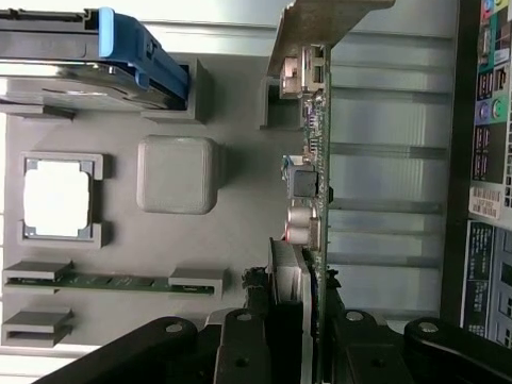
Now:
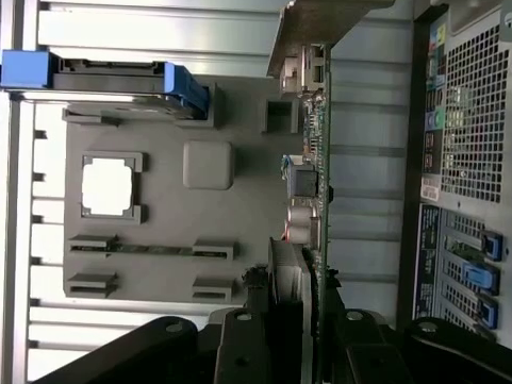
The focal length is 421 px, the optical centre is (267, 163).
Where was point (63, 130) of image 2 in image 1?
[2, 124]
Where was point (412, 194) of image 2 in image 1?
[457, 208]
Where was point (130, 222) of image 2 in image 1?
[88, 246]
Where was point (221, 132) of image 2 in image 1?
[209, 127]
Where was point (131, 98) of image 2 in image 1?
[53, 69]
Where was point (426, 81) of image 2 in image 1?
[477, 59]
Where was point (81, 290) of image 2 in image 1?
[21, 337]
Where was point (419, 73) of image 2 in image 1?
[469, 49]
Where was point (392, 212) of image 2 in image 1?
[429, 231]
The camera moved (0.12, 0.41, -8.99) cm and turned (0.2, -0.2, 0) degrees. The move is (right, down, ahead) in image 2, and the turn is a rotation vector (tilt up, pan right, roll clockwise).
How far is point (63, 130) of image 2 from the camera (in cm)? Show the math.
Same point in image 1: (2, 124)
Lens distortion: small
Without the rotation = (2, 124) rotated by (-0.2, 0.2, 0) degrees = (4, 126)
Disparity in x = 4 − 63 = -59 px
Pixels from centre = 4 − 267 = -263 px
Depth = (focal length × move right − pixels from centre × move ahead) ÷ disparity = (421 × 0.12 − (-263) × (-8.99)) ÷ (-59) = (50.52 − 2364.37) ÷ (-59) = -2313.85 ÷ (-59) = 39.2 cm
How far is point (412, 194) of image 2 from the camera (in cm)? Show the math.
Same point in image 1: (457, 208)
Lens distortion: small
Without the rotation = (457, 208) rotated by (-0.2, 0.2, 0) degrees = (459, 210)
Disparity in x = 459 − 412 = 47 px
Pixels from centre = 459 − 267 = 192 px
Depth = (focal length × move right − pixels from centre × move ahead) ÷ disparity = (421 × 0.12 − 192 × (-8.99)) ÷ 47 = (50.52 − (-1726.08)) ÷ 47 = 1776.6 ÷ 47 = 37.8 cm
